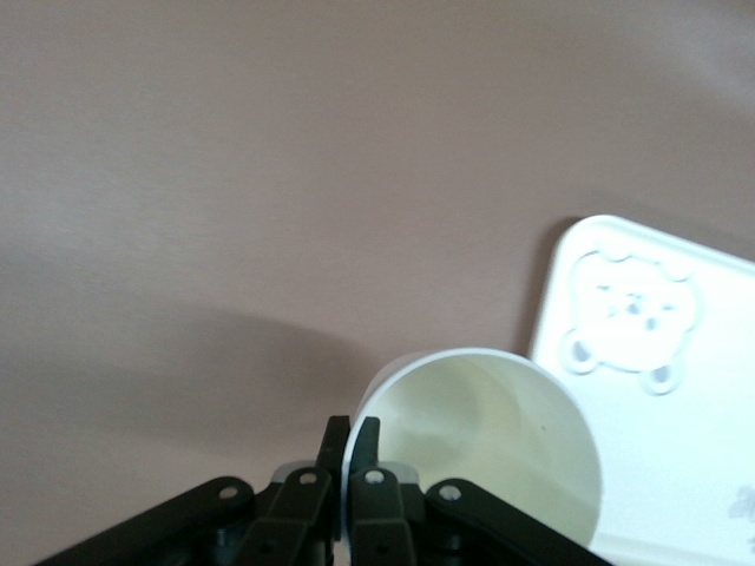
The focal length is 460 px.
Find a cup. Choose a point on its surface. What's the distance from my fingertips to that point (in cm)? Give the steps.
Where the fingertips would meet: at (352, 460), depth ~ 16.4 cm
Cup: at (478, 415), depth ~ 19.8 cm
Forward = object depth - fingertip depth = 19.8 - 16.4 = 3.4 cm
Right of the fingertips ~ 5.3 cm
Down from the fingertips ~ -0.7 cm
Total distance = sqrt(forward**2 + right**2 + down**2) = sqrt(3.4**2 + 5.3**2 + (-0.7)**2) = 6.3 cm
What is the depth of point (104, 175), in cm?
25.4
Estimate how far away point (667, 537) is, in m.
0.306
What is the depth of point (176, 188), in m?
0.260
